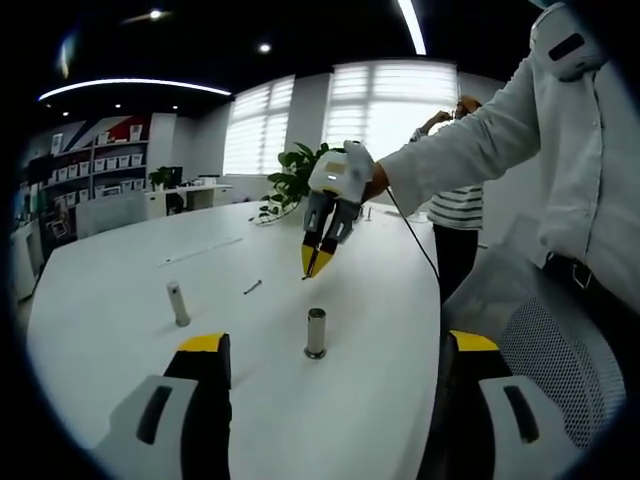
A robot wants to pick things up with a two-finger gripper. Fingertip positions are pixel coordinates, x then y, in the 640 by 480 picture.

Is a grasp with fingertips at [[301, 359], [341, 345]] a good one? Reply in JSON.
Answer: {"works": false, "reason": "misses"}

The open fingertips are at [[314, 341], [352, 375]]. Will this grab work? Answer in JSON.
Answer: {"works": false, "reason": "finger_hits_object"}

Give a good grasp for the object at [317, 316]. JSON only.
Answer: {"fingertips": [[298, 331], [333, 334]]}

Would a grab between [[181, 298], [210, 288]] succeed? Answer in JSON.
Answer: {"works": false, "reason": "finger_hits_object"}

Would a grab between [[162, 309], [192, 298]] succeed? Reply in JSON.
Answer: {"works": true}

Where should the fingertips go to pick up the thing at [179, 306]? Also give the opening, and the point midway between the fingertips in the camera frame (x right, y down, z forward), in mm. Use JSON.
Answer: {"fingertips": [[165, 306], [190, 299]], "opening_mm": 42, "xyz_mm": [-221, 83, 229]}

